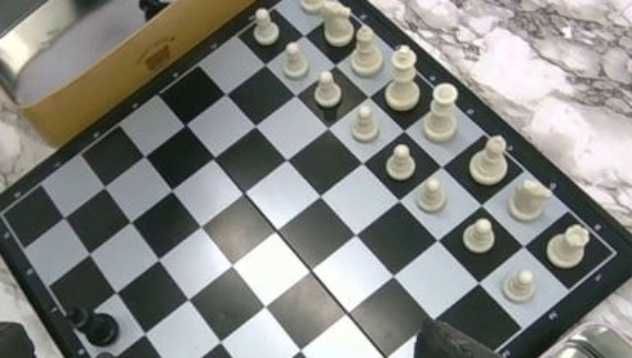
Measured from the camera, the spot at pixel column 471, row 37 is 448 mm away.
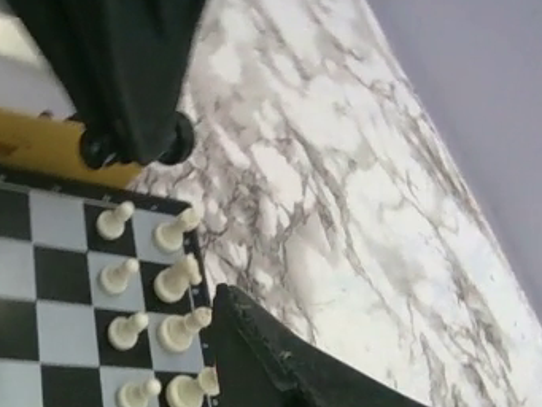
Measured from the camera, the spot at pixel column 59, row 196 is 360 mm away.
